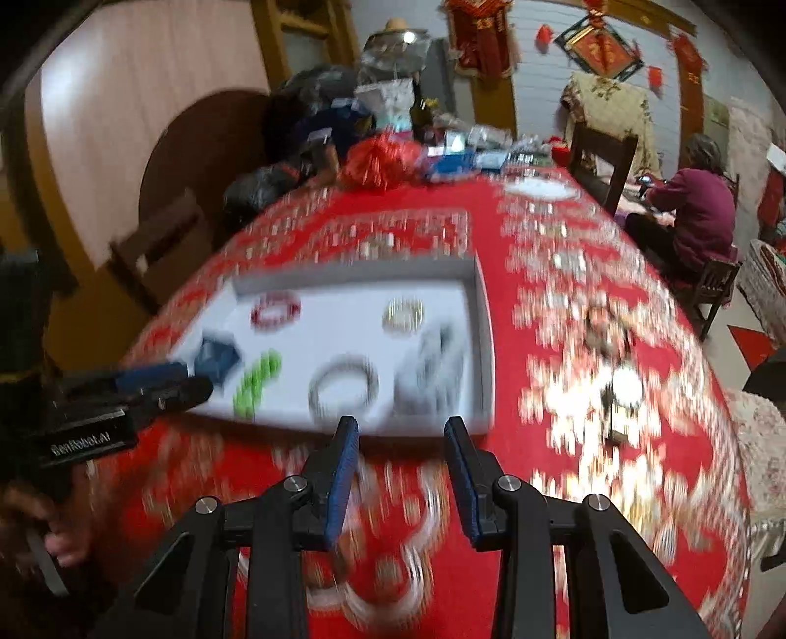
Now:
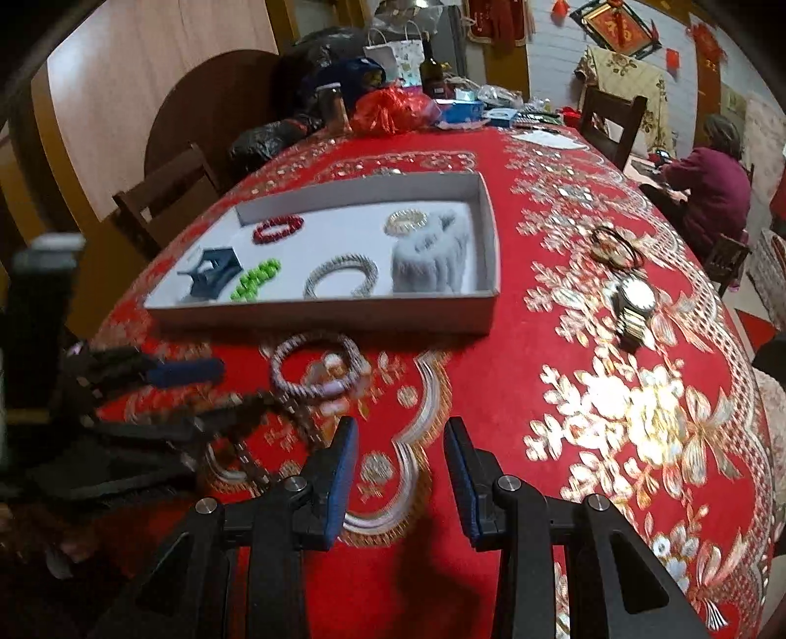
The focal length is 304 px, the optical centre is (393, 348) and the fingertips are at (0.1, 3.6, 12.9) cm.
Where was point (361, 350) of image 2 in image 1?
[367, 459]
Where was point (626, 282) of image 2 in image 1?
[616, 375]
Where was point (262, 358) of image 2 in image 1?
[274, 465]
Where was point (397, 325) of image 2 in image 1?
[398, 437]
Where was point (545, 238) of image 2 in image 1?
[539, 330]
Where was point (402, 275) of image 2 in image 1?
[404, 408]
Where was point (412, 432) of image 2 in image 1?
[418, 542]
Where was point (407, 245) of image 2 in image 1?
[408, 373]
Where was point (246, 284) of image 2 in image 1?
[250, 383]
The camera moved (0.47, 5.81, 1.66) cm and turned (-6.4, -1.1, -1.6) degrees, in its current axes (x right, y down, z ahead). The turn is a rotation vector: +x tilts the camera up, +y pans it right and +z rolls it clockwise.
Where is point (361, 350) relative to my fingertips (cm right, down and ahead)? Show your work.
In image 1: (367, 459)
Lens distortion: too large to triangulate
Depth by eye ≈ 19.6 cm
Right of the camera = (x - centre x) * depth / focal length = (361 - 393) * 19.6 / 304 = -2.1 cm
Down from the camera = (y - centre y) * depth / focal length = (350 - 348) * 19.6 / 304 = 0.1 cm
From the fingertips = (right, down, depth) - fingertips = (-2.1, 0.1, 19.6) - (0.1, 3.6, 12.9) = (-2.2, -3.5, 6.7) cm
Would closing now pinch that exact spot? no
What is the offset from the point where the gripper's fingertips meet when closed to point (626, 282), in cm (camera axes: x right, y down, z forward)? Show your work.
In image 1: (616, 375)
Lens distortion: too large to triangulate
Depth by eye ≈ 17.7 cm
Right of the camera ≈ 17.7 cm
Down from the camera ≈ -5.0 cm
From the fingertips = (right, down, depth) - fingertips = (17.7, -5.0, 17.7) - (0.1, 3.6, 12.9) = (17.6, -8.6, 4.8) cm
Would closing now pinch that exact spot? no
